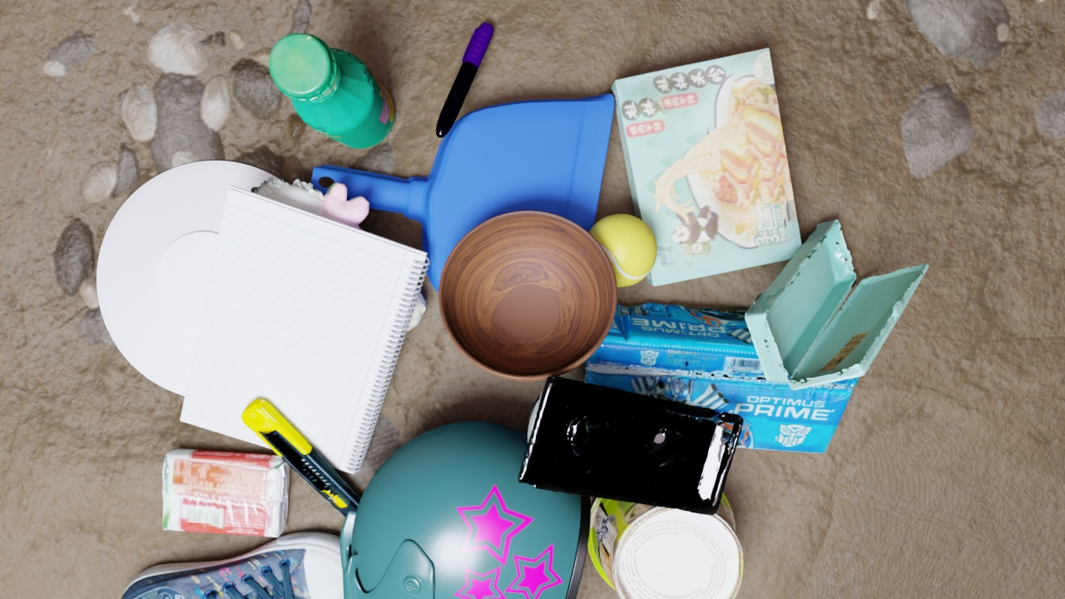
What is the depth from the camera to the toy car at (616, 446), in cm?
65.0
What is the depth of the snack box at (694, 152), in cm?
71.3
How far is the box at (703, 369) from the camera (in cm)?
71.8
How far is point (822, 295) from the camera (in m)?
0.611
